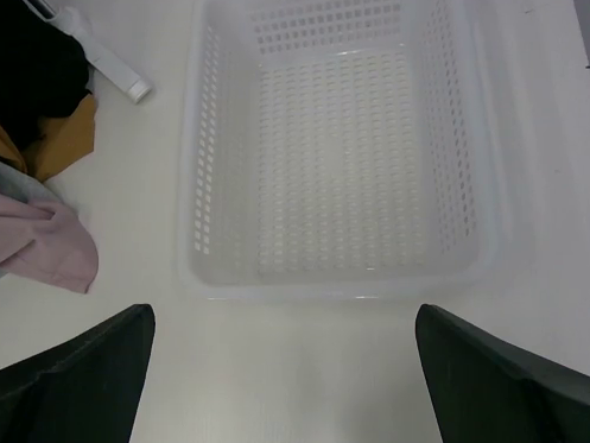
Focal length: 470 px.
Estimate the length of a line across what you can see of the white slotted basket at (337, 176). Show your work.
True size ~ 26.7 cm
Edge pixels: (184, 132), (486, 132)
Size in the image = 486 - 184 = 302 px
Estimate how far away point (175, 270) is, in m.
0.515
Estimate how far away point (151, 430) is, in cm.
46.9
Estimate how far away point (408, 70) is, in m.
0.523
